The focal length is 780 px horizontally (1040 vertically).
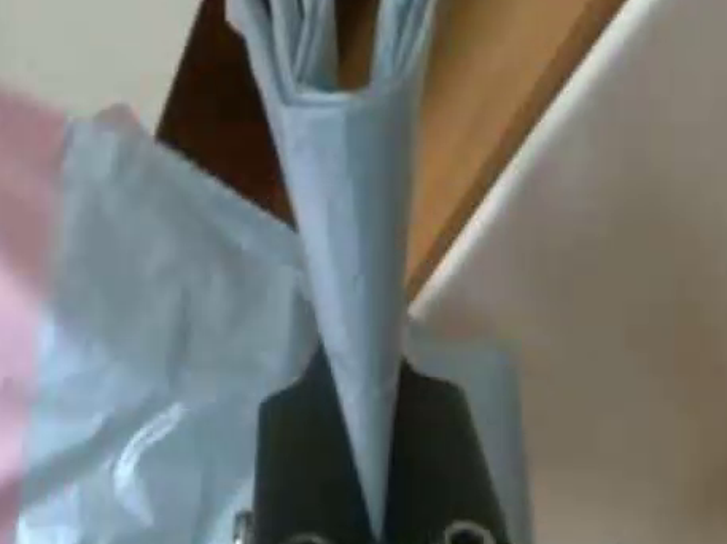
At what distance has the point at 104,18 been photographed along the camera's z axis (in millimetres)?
391

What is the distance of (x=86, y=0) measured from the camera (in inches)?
15.02

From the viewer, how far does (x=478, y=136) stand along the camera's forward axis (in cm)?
51.9

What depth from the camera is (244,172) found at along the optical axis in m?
0.723

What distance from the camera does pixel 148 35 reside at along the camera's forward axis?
40.7cm

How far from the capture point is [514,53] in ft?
1.649
